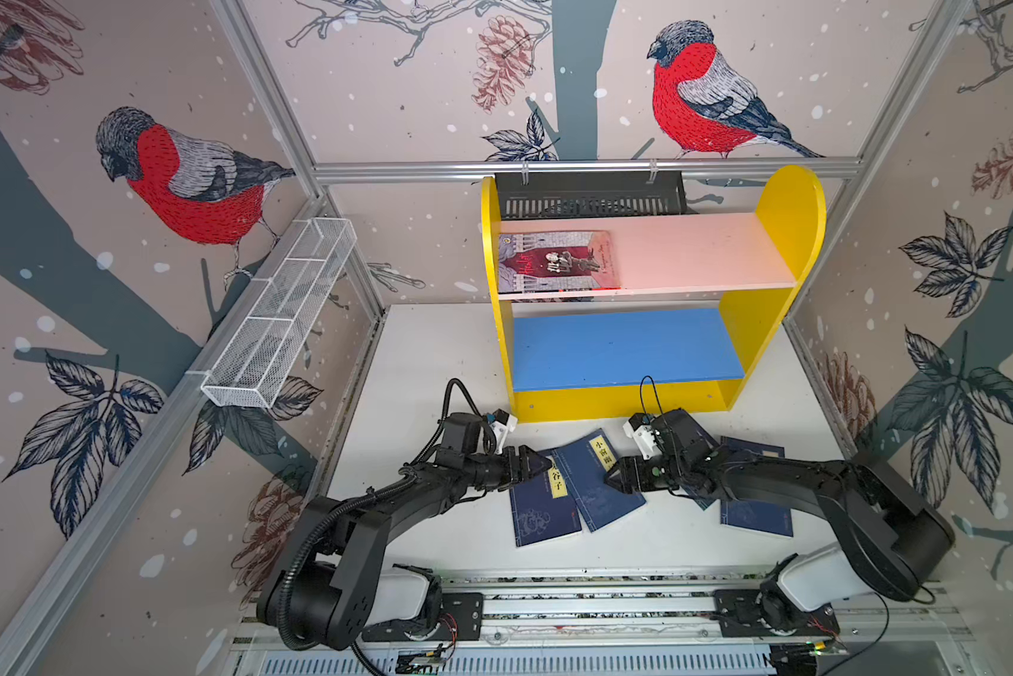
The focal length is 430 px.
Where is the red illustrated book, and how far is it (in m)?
(530, 262), 0.721 m
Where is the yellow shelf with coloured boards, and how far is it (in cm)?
(699, 298), 125.6 cm
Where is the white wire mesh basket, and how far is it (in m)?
(300, 277), 0.857 m
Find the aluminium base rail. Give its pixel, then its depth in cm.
(412, 616), 62.6 cm
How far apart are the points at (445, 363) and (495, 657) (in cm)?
63.8
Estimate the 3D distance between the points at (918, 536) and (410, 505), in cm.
57.8
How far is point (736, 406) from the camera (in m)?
0.999
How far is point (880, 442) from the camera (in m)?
0.915
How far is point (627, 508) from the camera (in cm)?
85.0
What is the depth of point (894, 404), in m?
0.866
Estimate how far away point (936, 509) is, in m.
0.777
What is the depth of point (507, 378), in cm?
85.3
